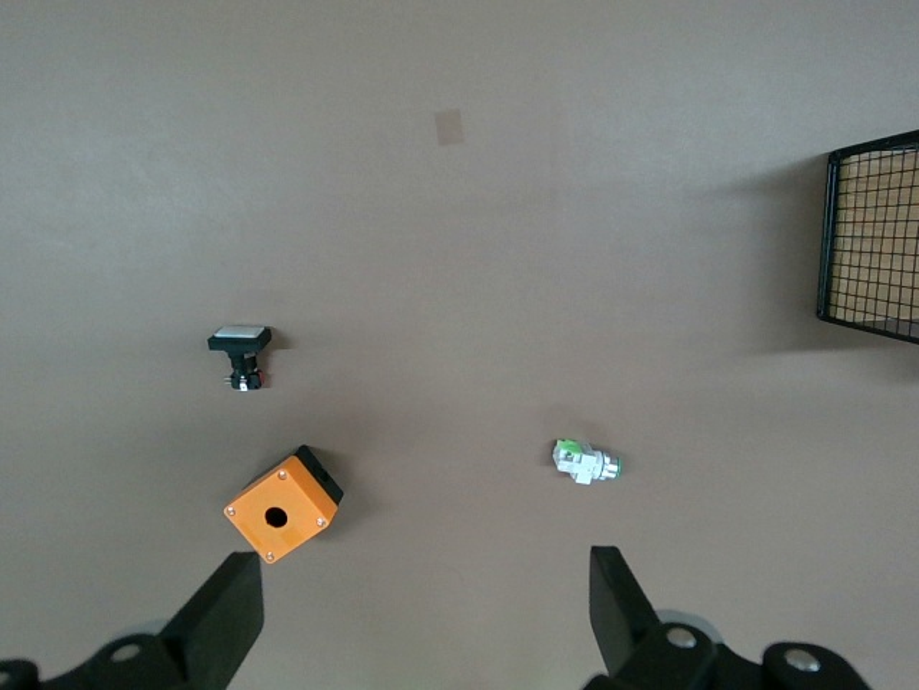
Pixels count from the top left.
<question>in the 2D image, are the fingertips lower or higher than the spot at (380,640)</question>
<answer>higher</answer>
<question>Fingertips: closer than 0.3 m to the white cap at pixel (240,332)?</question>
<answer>nope</answer>
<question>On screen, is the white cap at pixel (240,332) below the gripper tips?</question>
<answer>nope</answer>
